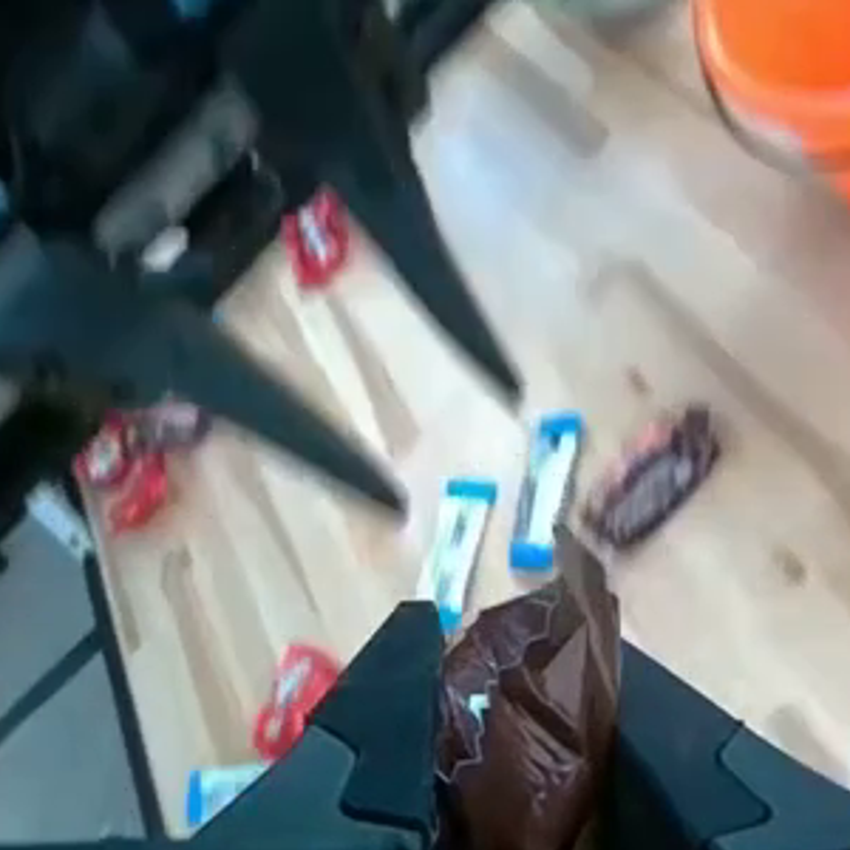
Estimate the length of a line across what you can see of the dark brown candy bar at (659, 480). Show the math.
True span ≈ 4.1 cm
Edge pixels: (627, 451), (682, 500)
Span in the image = sqrt((682 - 627)^2 + (500 - 451)^2) = 74 px
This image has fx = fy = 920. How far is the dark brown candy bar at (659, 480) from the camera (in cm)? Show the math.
Distance = focal length * true span / span in the image = 920 * 4.1 / 74 = 51.0 cm
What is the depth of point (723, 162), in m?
0.55
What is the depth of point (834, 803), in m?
0.06
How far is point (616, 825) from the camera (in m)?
0.08
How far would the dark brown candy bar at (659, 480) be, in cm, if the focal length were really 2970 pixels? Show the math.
Distance = focal length * true span / span in the image = 2970 * 4.1 / 74 = 164.6 cm
